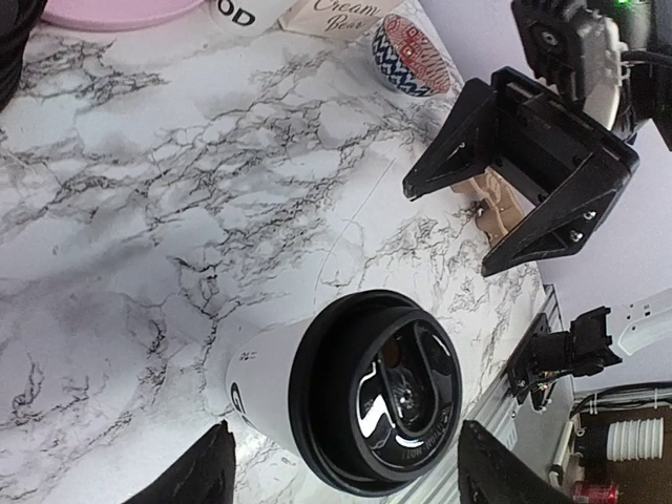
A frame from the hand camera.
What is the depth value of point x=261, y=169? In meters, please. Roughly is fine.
About 0.26 meters from the camera.
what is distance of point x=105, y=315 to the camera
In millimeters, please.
About 165 millimeters.
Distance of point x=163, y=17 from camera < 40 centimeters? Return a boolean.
true
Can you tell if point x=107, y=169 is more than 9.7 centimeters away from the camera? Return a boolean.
true
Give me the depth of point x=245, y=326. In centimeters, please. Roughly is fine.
Its depth is about 22 centimeters.
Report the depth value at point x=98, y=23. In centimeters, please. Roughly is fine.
17 centimeters or so.
